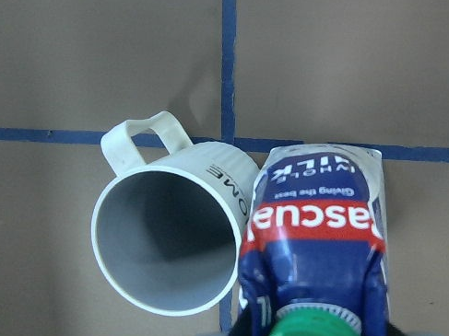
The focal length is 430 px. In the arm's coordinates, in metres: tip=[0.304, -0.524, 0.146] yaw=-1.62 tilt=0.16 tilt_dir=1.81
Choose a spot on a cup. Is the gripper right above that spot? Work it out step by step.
Cup: at (171, 216)
Going straight down, the gripper lands at: (322, 211)
Error right in the picture ≈ -0.102 m
Error up in the picture ≈ 0.000 m
Picture right, in the arm's axes = (cos(yaw), sin(yaw)) = (cos(-1.62), sin(-1.62)) = (-0.049, -0.999)
Picture up, in the arm's axes = (-sin(yaw), cos(yaw)) = (0.999, -0.049)
Move = error right * picture right + error up * picture up = -0.102 * (-0.049, -0.999) + 0.000 * (0.999, -0.049) = (0.005, 0.102) m
Goal = tip + move = (0.304, -0.524) + (0.005, 0.102) = (0.309, -0.422) m
Distance to move = sqrt(0.005^2 + 0.102^2) = 0.102 m
Lined up (within 0.02 m)? 0.102 >= 0.02, so no
